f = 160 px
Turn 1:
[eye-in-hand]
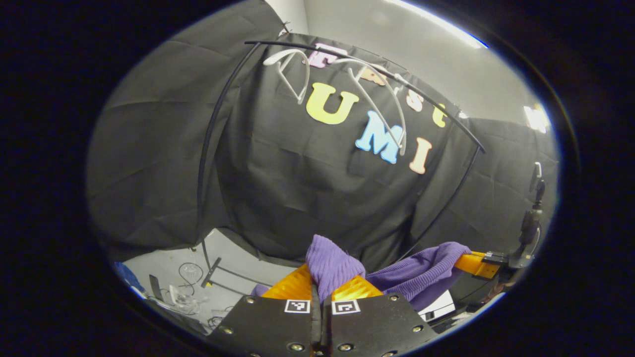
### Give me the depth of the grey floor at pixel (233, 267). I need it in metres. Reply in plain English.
0.807 m or so.

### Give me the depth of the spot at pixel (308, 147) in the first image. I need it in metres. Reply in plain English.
The spot at pixel (308, 147) in the first image sits about 0.954 m away.

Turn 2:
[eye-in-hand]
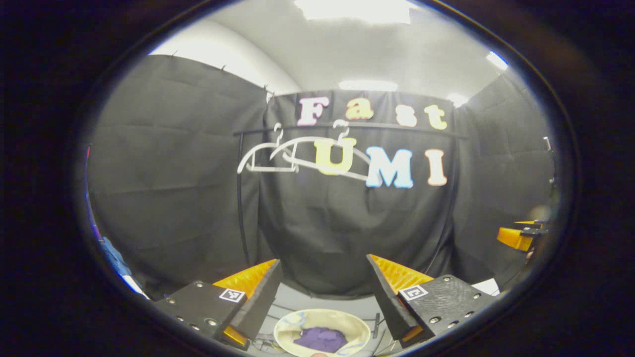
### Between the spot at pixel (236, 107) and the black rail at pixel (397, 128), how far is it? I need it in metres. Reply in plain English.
Looks like 1.320 m.

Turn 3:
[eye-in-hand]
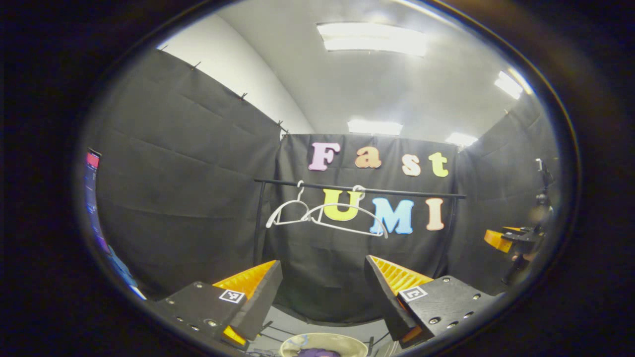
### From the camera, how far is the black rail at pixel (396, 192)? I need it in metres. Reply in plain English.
The camera is 0.628 m from the black rail at pixel (396, 192).

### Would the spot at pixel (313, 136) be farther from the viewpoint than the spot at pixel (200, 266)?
Yes

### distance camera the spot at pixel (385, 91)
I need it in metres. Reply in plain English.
Around 2.198 m.

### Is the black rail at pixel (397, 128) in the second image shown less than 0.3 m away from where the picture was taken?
No

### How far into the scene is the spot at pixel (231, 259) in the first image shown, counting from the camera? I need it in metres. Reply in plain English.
0.861 m.

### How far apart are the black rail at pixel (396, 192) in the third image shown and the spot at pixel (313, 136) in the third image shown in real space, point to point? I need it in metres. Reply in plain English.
Roughly 1.301 m in a straight line.

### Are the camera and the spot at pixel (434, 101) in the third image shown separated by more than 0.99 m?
Yes

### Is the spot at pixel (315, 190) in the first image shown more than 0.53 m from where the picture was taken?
Yes

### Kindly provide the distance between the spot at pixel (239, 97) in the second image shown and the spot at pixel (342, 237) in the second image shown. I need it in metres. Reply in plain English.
It's about 1.625 m.

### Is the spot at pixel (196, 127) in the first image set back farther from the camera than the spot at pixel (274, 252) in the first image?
No

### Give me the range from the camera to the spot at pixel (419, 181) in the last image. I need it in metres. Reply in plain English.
Close to 1.230 m.

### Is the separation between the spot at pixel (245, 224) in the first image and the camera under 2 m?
Yes

